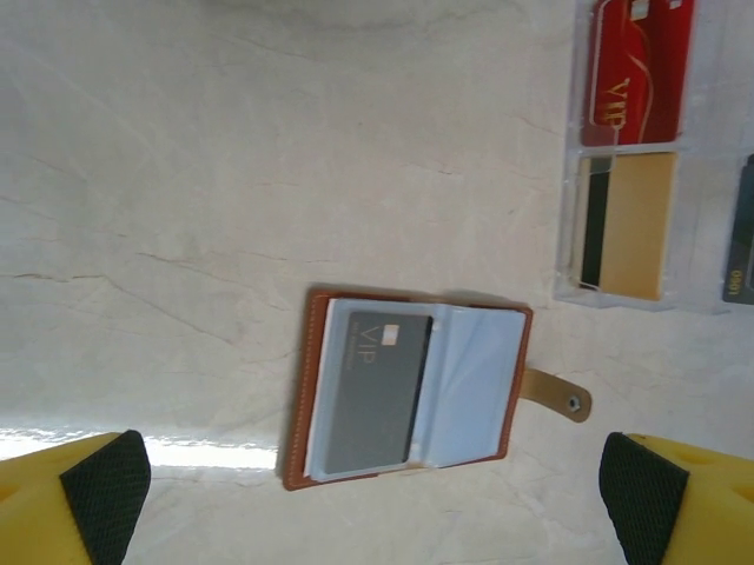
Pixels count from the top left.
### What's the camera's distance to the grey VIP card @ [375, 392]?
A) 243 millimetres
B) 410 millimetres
A) 243 millimetres

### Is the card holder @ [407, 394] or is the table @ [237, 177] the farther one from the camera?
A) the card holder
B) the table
A) the card holder

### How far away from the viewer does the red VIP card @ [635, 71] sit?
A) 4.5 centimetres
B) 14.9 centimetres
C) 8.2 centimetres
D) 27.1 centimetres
D) 27.1 centimetres

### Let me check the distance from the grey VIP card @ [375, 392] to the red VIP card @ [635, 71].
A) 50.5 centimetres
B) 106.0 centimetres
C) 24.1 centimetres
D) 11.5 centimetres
C) 24.1 centimetres

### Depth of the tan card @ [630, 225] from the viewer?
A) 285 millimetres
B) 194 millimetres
A) 285 millimetres

